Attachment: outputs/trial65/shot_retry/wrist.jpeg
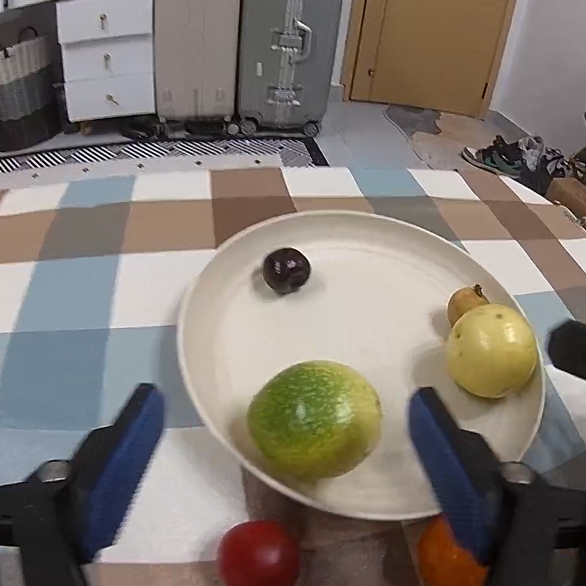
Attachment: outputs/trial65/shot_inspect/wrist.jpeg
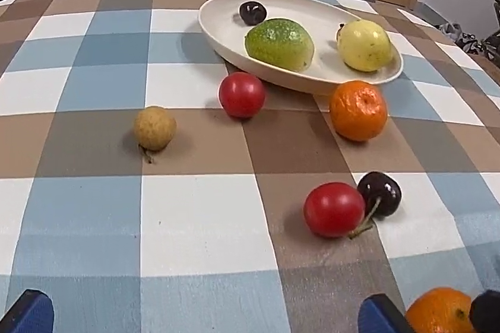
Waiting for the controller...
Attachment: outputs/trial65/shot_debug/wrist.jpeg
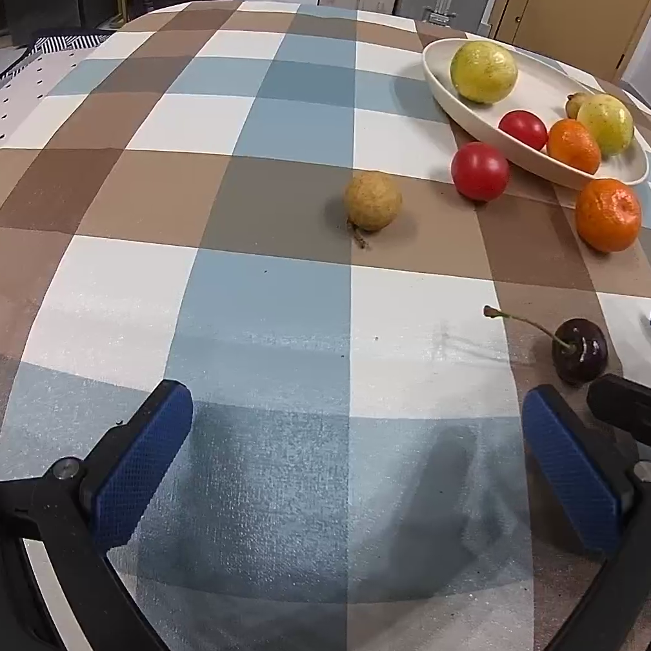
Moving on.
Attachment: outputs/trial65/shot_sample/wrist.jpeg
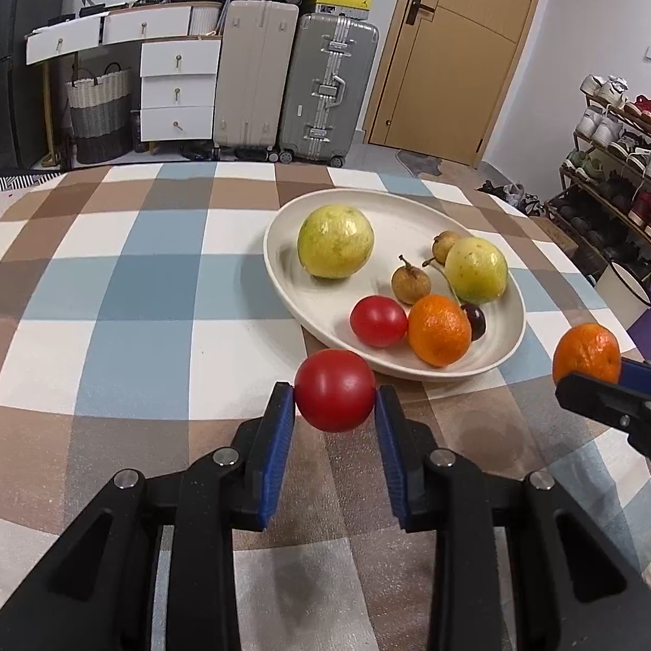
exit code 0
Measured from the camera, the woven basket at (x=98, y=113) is 102.8 cm away.
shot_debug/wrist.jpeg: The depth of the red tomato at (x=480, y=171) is 18.7 cm.
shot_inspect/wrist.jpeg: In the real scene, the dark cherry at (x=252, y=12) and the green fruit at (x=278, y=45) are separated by 11.7 cm, point to point.
